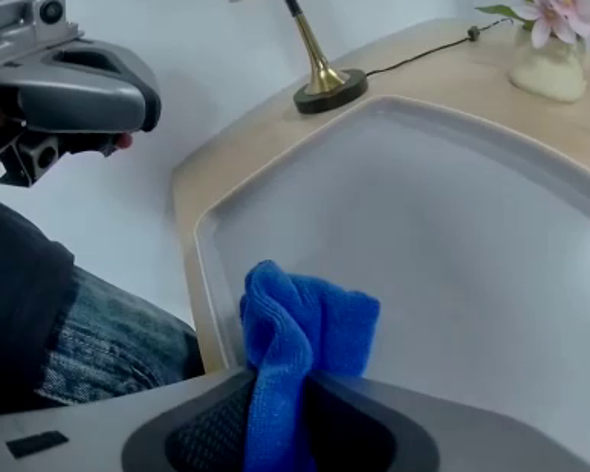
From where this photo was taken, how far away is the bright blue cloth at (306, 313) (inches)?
4.0 in

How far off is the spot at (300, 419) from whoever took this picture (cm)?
7.9 cm

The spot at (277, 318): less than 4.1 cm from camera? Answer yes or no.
No

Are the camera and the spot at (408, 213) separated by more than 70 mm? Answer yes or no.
Yes

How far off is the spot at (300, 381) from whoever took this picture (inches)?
3.4 in

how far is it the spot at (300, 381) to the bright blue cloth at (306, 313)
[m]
0.030 m

